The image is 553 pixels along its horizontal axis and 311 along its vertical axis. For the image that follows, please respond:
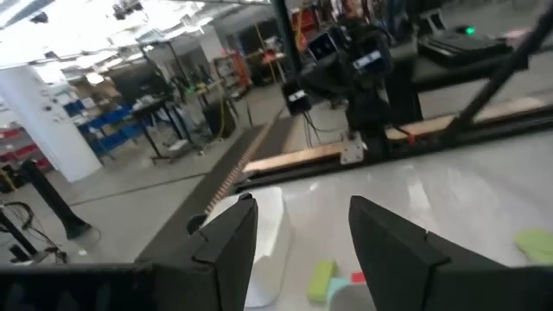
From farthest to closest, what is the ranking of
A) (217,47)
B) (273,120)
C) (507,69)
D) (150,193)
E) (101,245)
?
1. (217,47)
2. (273,120)
3. (150,193)
4. (101,245)
5. (507,69)

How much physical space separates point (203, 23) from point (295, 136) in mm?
3332

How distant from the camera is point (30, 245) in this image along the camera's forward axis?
2677mm

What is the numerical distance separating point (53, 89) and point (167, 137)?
2.01m

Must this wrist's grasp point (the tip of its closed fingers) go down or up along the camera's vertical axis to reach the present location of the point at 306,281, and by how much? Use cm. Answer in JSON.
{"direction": "down", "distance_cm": 16.4}

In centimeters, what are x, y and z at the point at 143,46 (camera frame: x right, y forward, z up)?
(-246.9, 507.8, 204.5)

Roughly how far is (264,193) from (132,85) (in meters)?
4.25

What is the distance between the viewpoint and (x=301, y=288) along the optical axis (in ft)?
1.33

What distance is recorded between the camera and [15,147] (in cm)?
457.7

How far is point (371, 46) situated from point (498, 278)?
416mm

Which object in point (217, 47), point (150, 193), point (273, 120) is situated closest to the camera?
point (150, 193)

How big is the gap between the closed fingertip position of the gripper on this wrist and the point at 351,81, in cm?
35.7

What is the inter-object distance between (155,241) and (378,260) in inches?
105.06

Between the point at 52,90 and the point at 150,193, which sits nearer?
the point at 150,193

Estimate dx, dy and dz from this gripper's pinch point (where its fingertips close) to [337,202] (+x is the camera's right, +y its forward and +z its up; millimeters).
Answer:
(106, 447, -70)

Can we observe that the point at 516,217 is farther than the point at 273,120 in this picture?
No

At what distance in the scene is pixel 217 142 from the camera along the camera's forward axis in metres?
4.39

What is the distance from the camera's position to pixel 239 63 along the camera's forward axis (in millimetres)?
5414

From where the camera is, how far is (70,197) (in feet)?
15.33

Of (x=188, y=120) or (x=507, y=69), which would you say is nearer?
(x=507, y=69)

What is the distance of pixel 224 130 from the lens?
14.808ft

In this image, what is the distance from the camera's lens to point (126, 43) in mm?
5038

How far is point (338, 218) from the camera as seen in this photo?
1.691 ft

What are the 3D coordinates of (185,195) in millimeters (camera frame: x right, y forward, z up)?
(-1020, 3047, -410)

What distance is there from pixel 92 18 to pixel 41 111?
179.6 centimetres

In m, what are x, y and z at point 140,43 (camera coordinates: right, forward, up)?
(-2.524, 5.059, 2.085)

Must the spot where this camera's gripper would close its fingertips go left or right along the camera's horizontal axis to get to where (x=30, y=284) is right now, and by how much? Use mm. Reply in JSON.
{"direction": "left", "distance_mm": 42}
